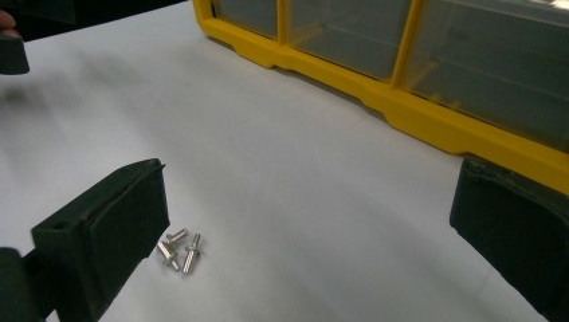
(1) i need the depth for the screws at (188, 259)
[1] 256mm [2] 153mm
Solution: 2
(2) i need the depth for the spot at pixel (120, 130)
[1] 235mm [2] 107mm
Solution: 1
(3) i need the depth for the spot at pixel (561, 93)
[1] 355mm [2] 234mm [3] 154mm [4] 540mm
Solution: 3
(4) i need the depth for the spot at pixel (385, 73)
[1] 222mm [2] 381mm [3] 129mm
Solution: 1
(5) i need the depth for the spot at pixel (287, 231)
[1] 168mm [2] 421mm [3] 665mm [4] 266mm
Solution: 1
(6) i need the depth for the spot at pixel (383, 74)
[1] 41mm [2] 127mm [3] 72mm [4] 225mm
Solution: 4
